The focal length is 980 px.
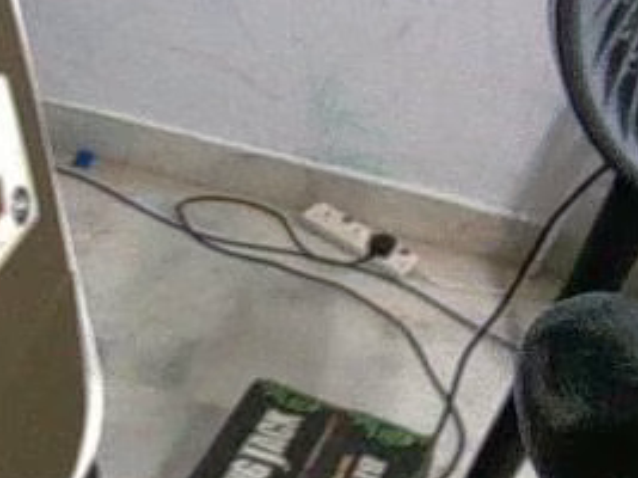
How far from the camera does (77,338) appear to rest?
0.349m

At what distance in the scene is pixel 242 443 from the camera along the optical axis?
35.57 inches

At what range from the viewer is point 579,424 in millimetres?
94

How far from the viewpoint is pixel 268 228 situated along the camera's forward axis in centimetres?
141.7

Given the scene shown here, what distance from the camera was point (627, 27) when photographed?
0.545 meters

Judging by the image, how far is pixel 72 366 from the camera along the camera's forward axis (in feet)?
1.135

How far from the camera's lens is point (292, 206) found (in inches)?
57.76

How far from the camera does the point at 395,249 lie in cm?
143.3

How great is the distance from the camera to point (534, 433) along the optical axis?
10.4 cm
